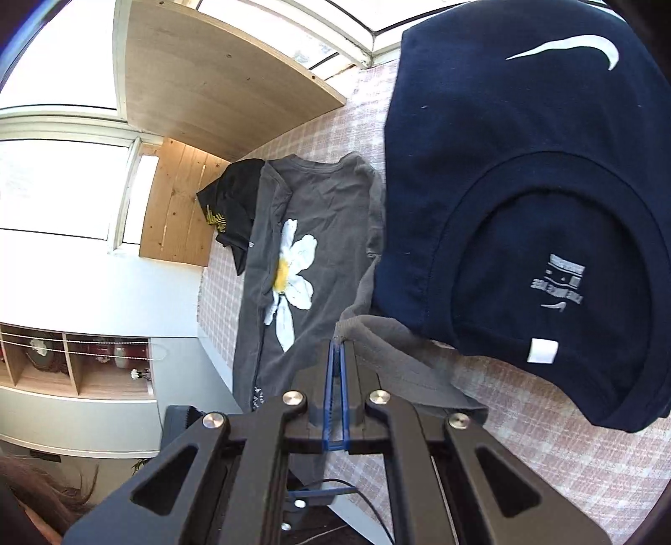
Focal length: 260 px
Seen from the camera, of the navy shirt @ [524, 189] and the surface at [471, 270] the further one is the surface at [471, 270].
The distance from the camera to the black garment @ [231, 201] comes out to 22 inches.
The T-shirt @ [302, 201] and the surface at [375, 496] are 17 inches apart.
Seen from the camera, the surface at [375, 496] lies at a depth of 9 inches.
